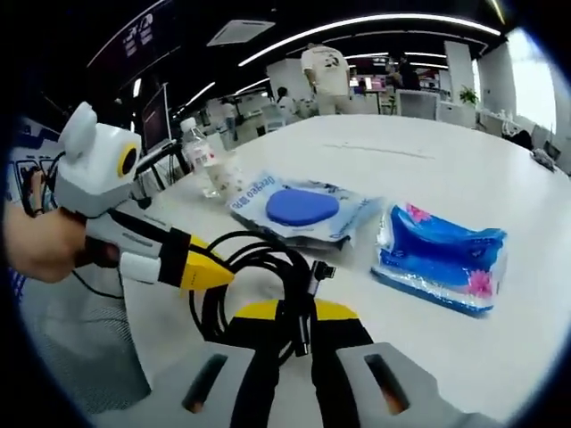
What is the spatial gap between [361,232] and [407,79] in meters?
2.49

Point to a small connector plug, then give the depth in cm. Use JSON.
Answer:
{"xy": [320, 270], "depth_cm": 12.4}

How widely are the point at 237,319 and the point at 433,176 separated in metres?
0.35

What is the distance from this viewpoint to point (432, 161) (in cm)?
30.3

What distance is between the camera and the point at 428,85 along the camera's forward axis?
3258 mm

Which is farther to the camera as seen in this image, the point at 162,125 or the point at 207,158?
the point at 162,125

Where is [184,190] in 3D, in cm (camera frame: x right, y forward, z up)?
(-32.5, 48.9, 8.0)

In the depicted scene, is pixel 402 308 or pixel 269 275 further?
pixel 269 275

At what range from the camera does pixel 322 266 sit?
0.12m

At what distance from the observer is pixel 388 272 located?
0.477 feet

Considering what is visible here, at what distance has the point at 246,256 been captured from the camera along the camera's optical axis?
16.0 cm

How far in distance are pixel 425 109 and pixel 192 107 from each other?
18.444 ft

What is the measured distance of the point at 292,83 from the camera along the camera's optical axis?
179.76 inches

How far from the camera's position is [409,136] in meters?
0.45

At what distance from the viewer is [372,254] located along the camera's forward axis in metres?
0.17

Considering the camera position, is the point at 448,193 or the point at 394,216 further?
the point at 448,193

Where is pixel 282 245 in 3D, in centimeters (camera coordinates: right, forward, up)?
(-1.0, 16.2, -2.5)

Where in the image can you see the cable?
(254, 276)

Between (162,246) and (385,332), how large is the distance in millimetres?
177
